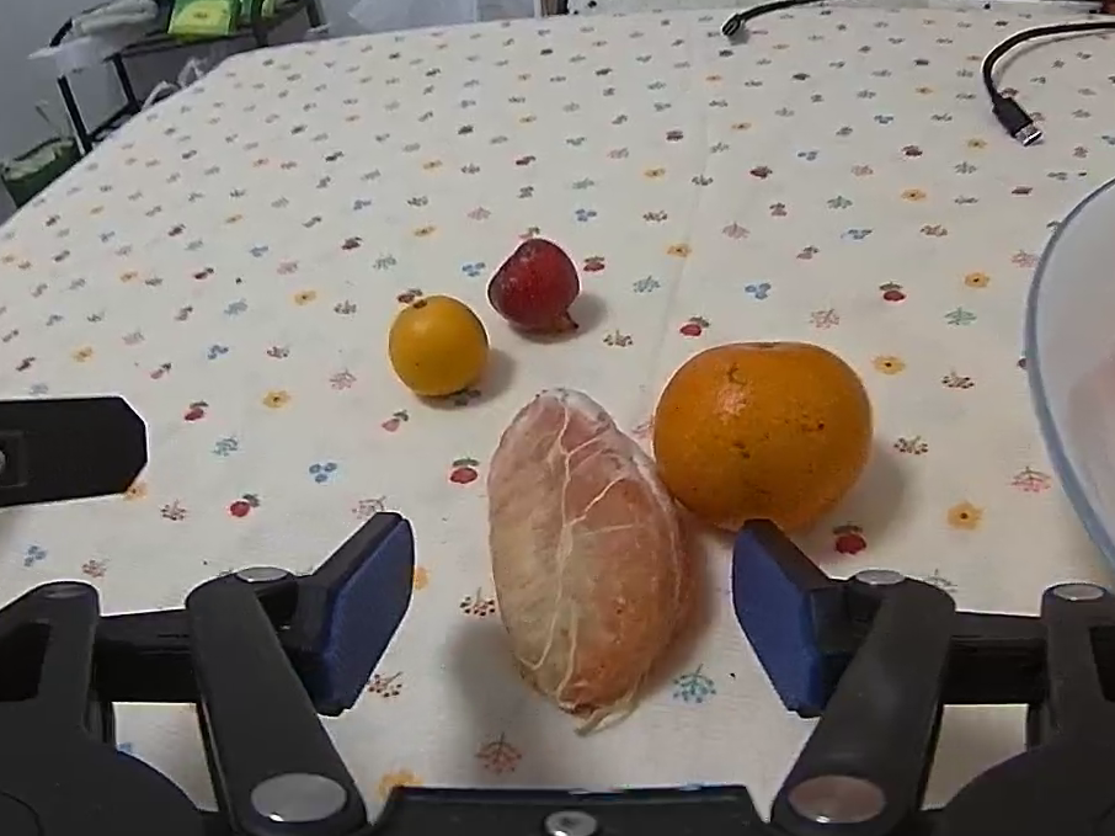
In a depth map coloured red for near and blue for far, would the large orange mandarin located at column 763, row 435 be bluer than the small red fruit located at column 533, row 285?
[1] no [2] yes
1
Between the large orange mandarin located at column 763, row 435 and the peeled pink pomelo segment located at column 588, row 564, which would max() with key set to pixel x return, the peeled pink pomelo segment located at column 588, row 564 or the large orange mandarin located at column 763, row 435?
[1] the large orange mandarin [2] the peeled pink pomelo segment
1
A curtain is lowered over the photo from its top edge. Which of the peeled pink pomelo segment located at column 588, row 564 or the small red fruit located at column 533, row 285 gets covered first?
[1] the small red fruit [2] the peeled pink pomelo segment
1
Starting at the large orange mandarin located at column 763, row 435 in the picture, which horizontal direction leads toward the small yellow-orange citrus located at column 437, row 342, right or left?
[1] right [2] left
2
Dragging both straight at the camera, does the peeled pink pomelo segment located at column 588, row 564 reach it after the small red fruit located at column 533, row 285?
[1] no [2] yes
1
